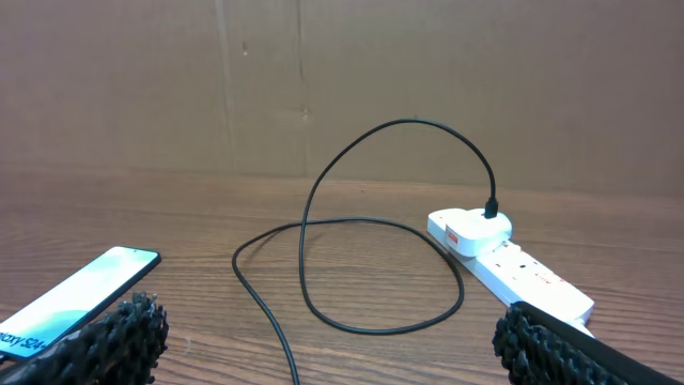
Q1. At what distance from the camera does the point at (595, 252) appear?
[1] 423 mm
[2] 206 mm
A1. [1]

Q2. Is the point at (134, 201) nearer than 200 mm to the camera or not?
[1] Yes
[2] No
A2. [2]

Q3. What is the Euclidean distance between the point at (90, 228) and the point at (627, 76)?
[1] 1295 mm
[2] 520 mm
[3] 2044 mm
[4] 821 mm
A3. [4]

Q4. Range to the point at (565, 72)?
[1] 932 mm
[2] 517 mm
A4. [2]

Q5. Camera-to-point at (90, 228) range?
[1] 286 mm
[2] 504 mm
[3] 162 mm
A5. [2]

Q6. The point at (627, 76) — depth?
[1] 505 mm
[2] 330 mm
A6. [1]

Q7. I want to know how far the point at (375, 200) is from the camera.
[1] 565 mm
[2] 276 mm
A7. [1]

